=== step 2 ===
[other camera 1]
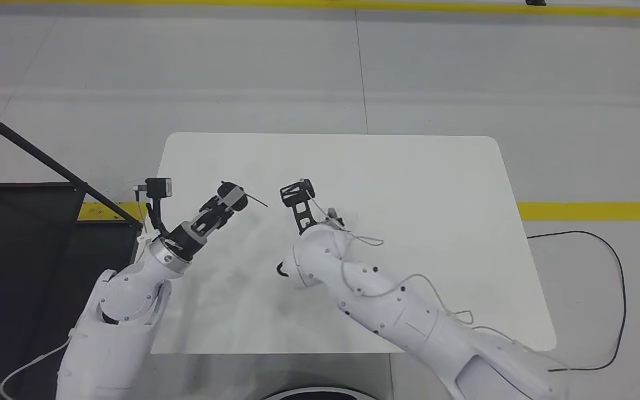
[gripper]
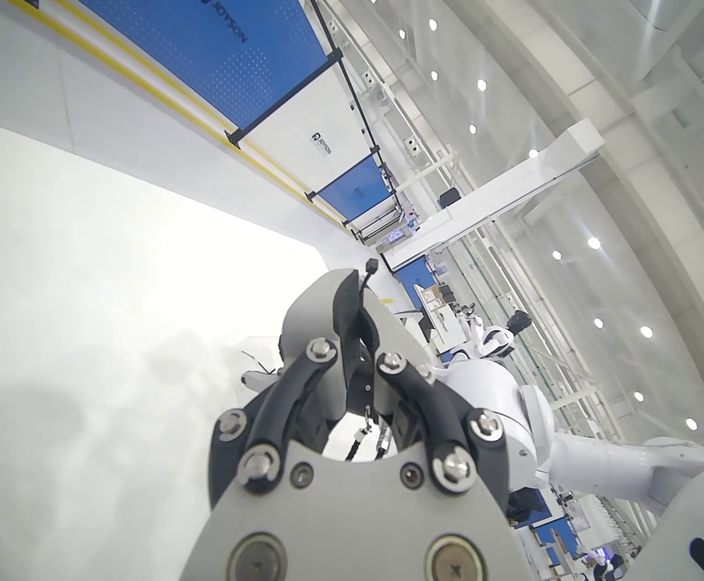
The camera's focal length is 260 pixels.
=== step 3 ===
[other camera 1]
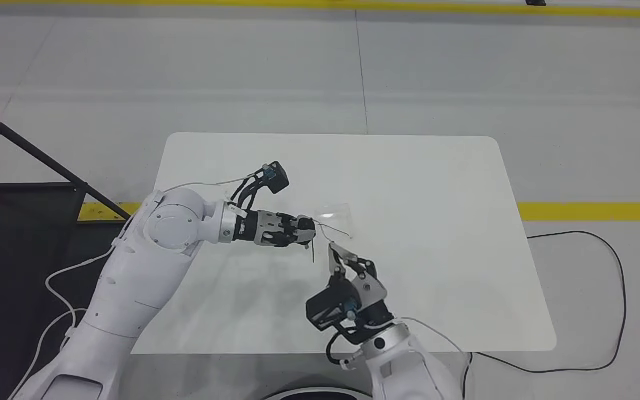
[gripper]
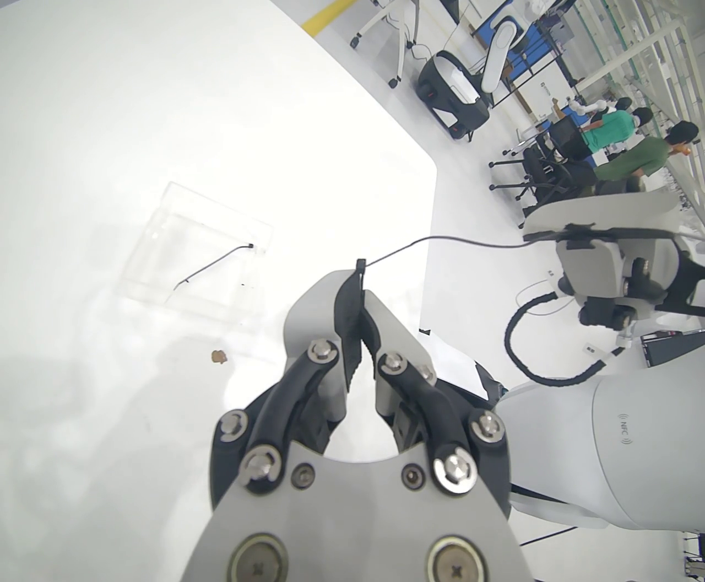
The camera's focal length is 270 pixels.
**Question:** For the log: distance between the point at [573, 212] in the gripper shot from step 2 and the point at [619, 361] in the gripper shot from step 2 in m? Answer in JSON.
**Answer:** {"estimate_m": 2.79}

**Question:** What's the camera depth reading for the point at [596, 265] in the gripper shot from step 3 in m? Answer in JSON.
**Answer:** {"estimate_m": 0.11}

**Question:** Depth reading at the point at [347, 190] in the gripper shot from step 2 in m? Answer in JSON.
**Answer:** {"estimate_m": 3.77}

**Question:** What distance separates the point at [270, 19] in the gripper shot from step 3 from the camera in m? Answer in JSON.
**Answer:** {"estimate_m": 0.41}

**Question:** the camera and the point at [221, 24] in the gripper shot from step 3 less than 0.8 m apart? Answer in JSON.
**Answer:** {"estimate": true}

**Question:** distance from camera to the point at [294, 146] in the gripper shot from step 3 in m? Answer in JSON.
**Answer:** {"estimate_m": 0.36}

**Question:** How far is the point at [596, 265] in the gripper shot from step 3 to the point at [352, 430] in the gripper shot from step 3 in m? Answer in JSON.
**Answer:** {"estimate_m": 0.27}

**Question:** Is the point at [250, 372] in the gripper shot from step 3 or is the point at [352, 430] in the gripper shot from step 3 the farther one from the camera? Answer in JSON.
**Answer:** {"estimate": "point at [352, 430] in the gripper shot from step 3"}

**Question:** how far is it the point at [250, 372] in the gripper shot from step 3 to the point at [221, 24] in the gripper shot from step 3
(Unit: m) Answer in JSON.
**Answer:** {"estimate_m": 0.47}

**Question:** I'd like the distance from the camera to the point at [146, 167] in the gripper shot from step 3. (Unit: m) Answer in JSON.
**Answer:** {"estimate_m": 0.24}

